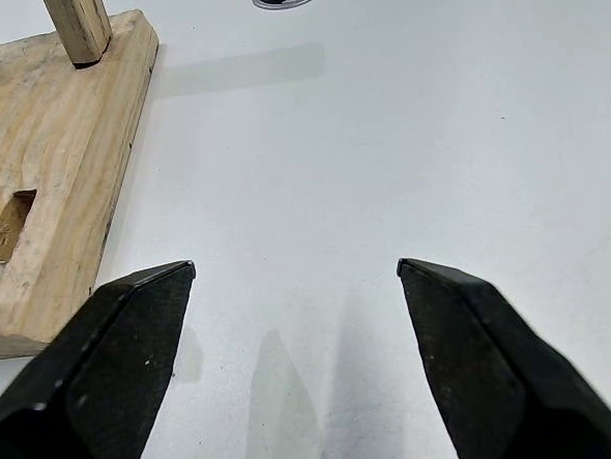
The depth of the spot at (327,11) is 24.5 centimetres.
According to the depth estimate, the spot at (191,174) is 17.1 centimetres from the camera.
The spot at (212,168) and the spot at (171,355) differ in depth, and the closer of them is the spot at (171,355).
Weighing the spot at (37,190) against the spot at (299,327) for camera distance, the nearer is the spot at (299,327).
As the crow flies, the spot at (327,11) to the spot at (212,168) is 16.1 centimetres.
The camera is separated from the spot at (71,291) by 12.7 centimetres.
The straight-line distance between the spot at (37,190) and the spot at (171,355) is 11.5 centimetres.
